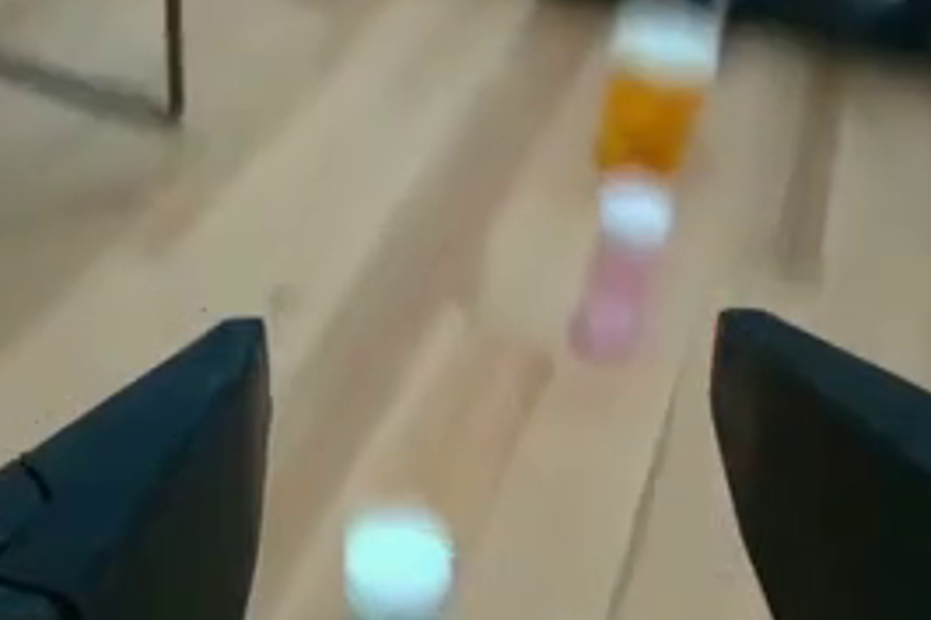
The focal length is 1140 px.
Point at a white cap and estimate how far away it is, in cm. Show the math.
Position in the image: (393, 541)
Endpoints: (344, 565), (449, 565)
Size in pixels = 449 - 344 = 105 px
Physical size ~ 2.5 cm
Distance from the camera = focal length * physical size / size in pixels = 1140 * 2.5 / 105 = 27.1 cm
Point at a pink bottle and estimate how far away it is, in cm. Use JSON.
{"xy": [635, 197], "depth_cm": 39.7}
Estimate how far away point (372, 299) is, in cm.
43.6
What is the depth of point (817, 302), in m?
0.458
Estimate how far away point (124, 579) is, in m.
0.066
